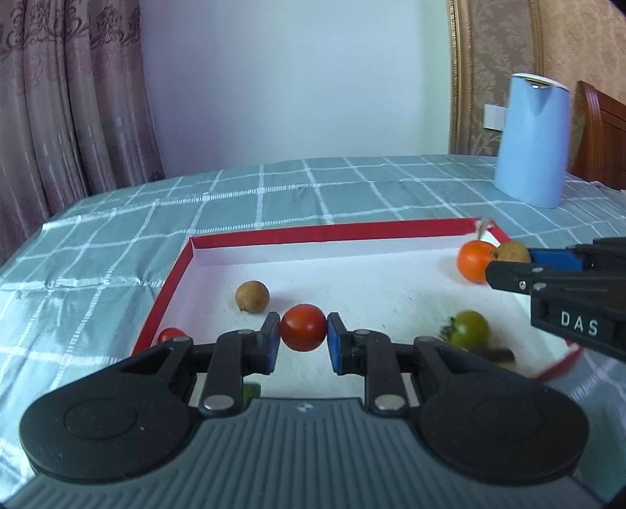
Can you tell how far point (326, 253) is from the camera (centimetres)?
28.9 centimetres
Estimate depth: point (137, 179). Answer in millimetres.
1103 millimetres
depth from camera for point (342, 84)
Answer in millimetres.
949 millimetres
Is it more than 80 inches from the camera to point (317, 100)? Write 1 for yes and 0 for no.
0
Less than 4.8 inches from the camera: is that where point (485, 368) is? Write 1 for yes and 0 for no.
1
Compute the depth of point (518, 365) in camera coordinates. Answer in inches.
6.3 inches
